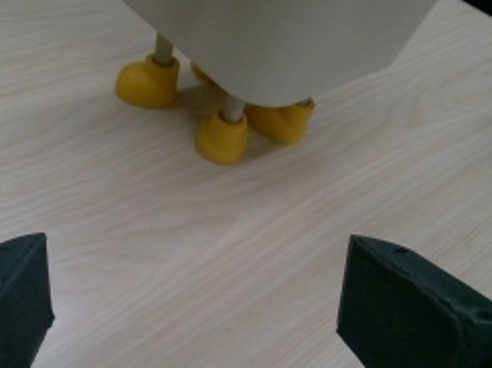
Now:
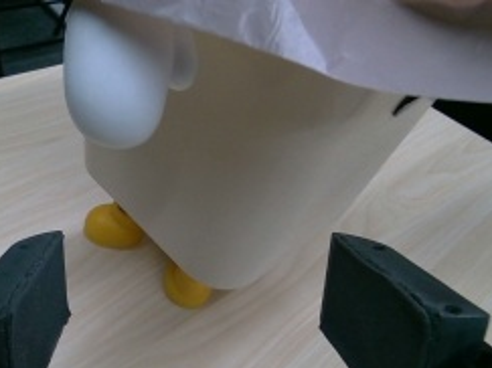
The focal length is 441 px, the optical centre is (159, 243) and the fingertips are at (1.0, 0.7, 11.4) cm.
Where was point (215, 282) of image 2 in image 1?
[250, 95]
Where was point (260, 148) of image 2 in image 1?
out of view
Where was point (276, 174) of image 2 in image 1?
out of view
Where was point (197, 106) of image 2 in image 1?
out of view
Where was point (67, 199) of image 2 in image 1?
[99, 63]
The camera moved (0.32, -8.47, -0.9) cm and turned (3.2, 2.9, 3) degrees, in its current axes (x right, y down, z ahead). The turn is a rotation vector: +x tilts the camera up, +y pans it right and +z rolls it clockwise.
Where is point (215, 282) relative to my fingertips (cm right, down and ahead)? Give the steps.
Match in image 1: (250, 95)
Lens distortion: small
With the camera's turn undone = (250, 95) rotated by (-3.2, -2.9, -3) degrees = (219, 119)
Disparity in y = 119 - 282 = -163 px
Pixels from centre = 119 - 243 = -124 px
Depth = (focal length · move down - pixels from centre · move ahead) / disparity = (441 · (-8.47) - (-124) · (-0.9)) / (-163) = (-3735.27 - 111.6) / (-163) = -3846.87 / (-163) = 23.6 cm
Right of the camera = (x - centre x) · depth / focal length = (215 - 159) · 23.6 / 441 = 3.0 cm
Down from the camera = (y - centre y) · depth / focal length = (282 - 243) · 23.6 / 441 = 2.1 cm
From the fingertips = (right, down, depth) - fingertips = (3.0, 2.1, 23.6) - (1.0, 0.7, 11.4) = (2.0, 1.4, 12.2) cm
If I closed now, would that point be between the fingertips? no
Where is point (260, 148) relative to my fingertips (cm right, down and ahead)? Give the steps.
Match in image 1: out of view, so can't triangulate
Depth by eye ≈ 17.2 cm
Right of the camera = (x - centre x) · depth / focal length = (260 - 159) · 17.2 / 441 = 3.9 cm
Down from the camera = (y - centre y) · depth / focal length = (148 - 243) · 17.2 / 441 = -3.7 cm
From the fingertips = (right, down, depth) - fingertips = (3.9, -3.7, 17.2) - (1.0, 0.7, 11.4) = (2.9, -4.4, 5.8) cm
If I closed now, would that point be between the fingertips? no
